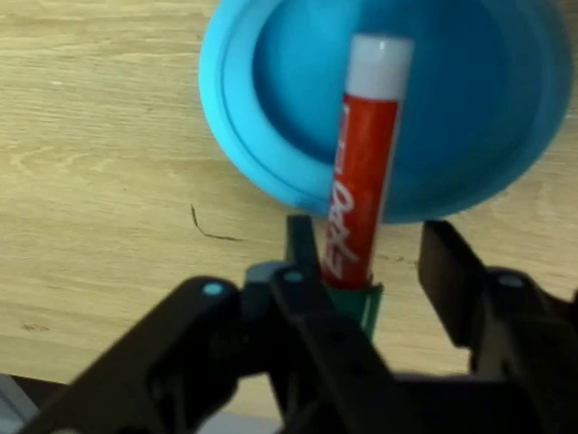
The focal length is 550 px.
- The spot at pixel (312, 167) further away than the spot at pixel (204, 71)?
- Yep
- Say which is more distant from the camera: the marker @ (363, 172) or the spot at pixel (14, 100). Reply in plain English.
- That would be the spot at pixel (14, 100).
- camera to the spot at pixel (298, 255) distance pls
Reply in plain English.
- Approximately 5.5 inches.
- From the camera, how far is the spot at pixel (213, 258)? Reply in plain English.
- It's about 13.2 inches away.
